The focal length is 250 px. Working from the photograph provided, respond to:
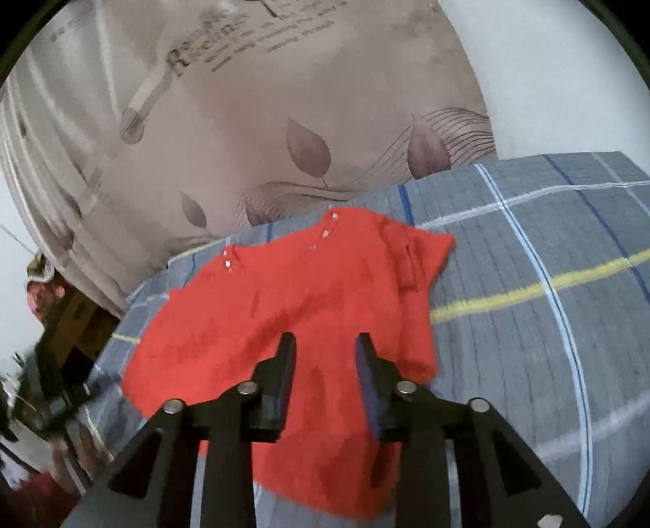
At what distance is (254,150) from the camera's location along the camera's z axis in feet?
0.993

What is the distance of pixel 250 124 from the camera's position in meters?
0.268

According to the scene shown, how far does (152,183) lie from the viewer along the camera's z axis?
385 mm

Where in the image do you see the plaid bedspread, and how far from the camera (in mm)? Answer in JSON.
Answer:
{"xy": [528, 325], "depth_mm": 122}

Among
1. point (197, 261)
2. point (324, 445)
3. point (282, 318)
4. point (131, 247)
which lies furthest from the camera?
point (131, 247)

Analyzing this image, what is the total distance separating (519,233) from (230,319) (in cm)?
29.3

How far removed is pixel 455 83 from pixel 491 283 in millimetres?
221

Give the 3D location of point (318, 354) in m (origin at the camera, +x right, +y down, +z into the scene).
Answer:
(-0.004, 0.058, 0.177)

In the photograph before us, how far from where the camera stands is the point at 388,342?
5.85 inches

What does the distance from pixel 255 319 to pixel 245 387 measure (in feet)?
0.485

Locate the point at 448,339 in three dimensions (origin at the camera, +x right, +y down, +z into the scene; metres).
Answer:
(0.084, 0.044, 0.149)

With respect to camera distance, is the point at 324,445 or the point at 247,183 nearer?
the point at 324,445

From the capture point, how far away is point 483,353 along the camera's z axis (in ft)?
0.423

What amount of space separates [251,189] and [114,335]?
22.88 inches

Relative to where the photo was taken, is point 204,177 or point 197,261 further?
point 197,261

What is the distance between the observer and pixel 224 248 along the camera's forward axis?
40.7cm

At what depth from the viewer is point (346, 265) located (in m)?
0.218

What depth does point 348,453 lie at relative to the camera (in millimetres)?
116
